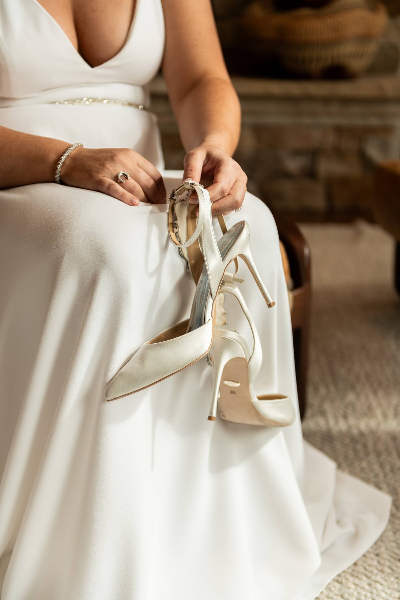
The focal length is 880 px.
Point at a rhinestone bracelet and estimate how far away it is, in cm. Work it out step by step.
Position in the image: (63, 159)
Edge pixels: (56, 182), (75, 141)
Apparent size = sqrt((75 - 56)^2 + (182 - 141)^2) = 45 px
Actual size: about 5.6 cm
Depth = focal length * actual size / apparent size = 880 * 5.6 / 45 = 109.5 cm
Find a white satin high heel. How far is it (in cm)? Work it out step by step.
Position in the image: (202, 305)
Edge pixels: (125, 395), (242, 221)
Apparent size = sqrt((242 - 125)^2 + (395 - 221)^2) = 210 px
Actual size: about 24.5 cm
Depth = focal length * actual size / apparent size = 880 * 24.5 / 210 = 102.7 cm
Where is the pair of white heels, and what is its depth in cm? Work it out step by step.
Position in the image: (202, 330)
Edge pixels: (195, 182), (213, 420)
Apparent size = sqrt((213 - 195)^2 + (420 - 182)^2) = 239 px
Actual size: about 28.5 cm
Depth = focal length * actual size / apparent size = 880 * 28.5 / 239 = 104.9 cm
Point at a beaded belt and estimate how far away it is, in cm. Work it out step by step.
Position in the image: (98, 101)
Edge pixels: (48, 102), (147, 108)
Apparent size = sqrt((147 - 48)^2 + (108 - 102)^2) = 99 px
Actual size: about 14.1 cm
Depth = focal length * actual size / apparent size = 880 * 14.1 / 99 = 125.3 cm
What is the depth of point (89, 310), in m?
0.998
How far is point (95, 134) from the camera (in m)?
1.244
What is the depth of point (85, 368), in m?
1.003
